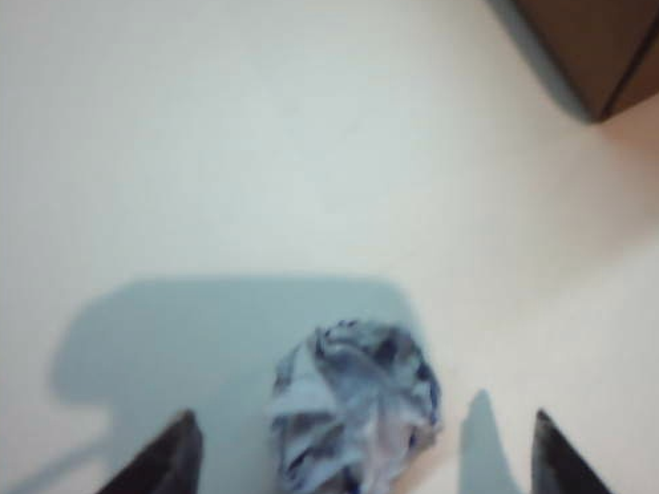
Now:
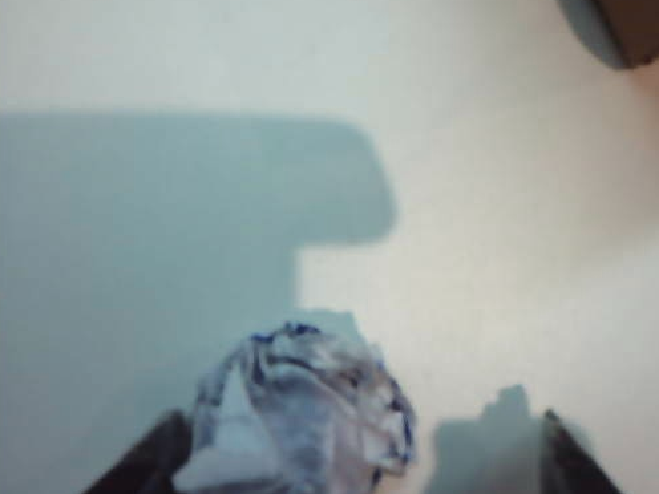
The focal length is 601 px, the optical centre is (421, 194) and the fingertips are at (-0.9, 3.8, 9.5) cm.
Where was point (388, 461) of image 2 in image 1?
[420, 420]
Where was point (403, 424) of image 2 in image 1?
[429, 390]
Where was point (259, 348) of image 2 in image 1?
[320, 334]
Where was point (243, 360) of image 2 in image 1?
[309, 342]
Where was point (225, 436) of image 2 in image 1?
[296, 387]
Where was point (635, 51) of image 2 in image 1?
[596, 106]
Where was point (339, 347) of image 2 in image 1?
[378, 325]
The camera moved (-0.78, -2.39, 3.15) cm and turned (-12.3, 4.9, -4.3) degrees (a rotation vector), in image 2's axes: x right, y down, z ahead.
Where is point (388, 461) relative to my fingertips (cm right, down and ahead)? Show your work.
Match in image 1: (420, 420)
Lens distortion: small
Without the rotation = (420, 420) rotated by (12.3, -4.9, 4.3) degrees = (358, 280)
Disparity in y = 280 - 461 = -181 px
Pixels from centre = 280 - 194 = 86 px
Depth = (focal length * move down - pixels from centre * move ahead) / disparity = (601 * (-2.39) - 86 * 3.15) / (-181) = (-1436.39 - 270.9) / (-181) = -1707.29 / (-181) = 9.4 cm
Right of the camera = (x - centre x) * depth / focal length = (388 - 421) * 9.4 / 601 = -0.5 cm
Down from the camera = (y - centre y) * depth / focal length = (461 - 194) * 9.4 / 601 = 4.2 cm
Offset = (right, down, depth) - fingertips = (-0.5, 4.2, 9.4) - (-0.9, 3.8, 9.5) = (0.4, 0.4, -0.1) cm
Between the fingers? yes
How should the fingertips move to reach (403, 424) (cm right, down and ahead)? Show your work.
Match in image 1: (429, 390)
Lens distortion: small
Without the rotation = (429, 390) rotated by (12.3, -4.9, 4.3) degrees = (369, 253)
Disparity in y = 253 - 424 = -171 px
Pixels from centre = 253 - 194 = 59 px
Depth = (focal length * move down - pixels from centre * move ahead) / disparity = (601 * (-2.39) - 59 * 3.15) / (-171) = (-1436.39 - 185.85) / (-171) = -1622.24 / (-171) = 9.5 cm
Right of the camera = (x - centre x) * depth / focal length = (403 - 421) * 9.5 / 601 = -0.3 cm
Down from the camera = (y - centre y) * depth / focal length = (424 - 194) * 9.5 / 601 = 3.6 cm
Offset = (right, down, depth) - fingertips = (-0.3, 3.6, 9.5) - (-0.9, 3.8, 9.5) = (0.6, -0.2, 0.0) cm
Between the fingers? yes
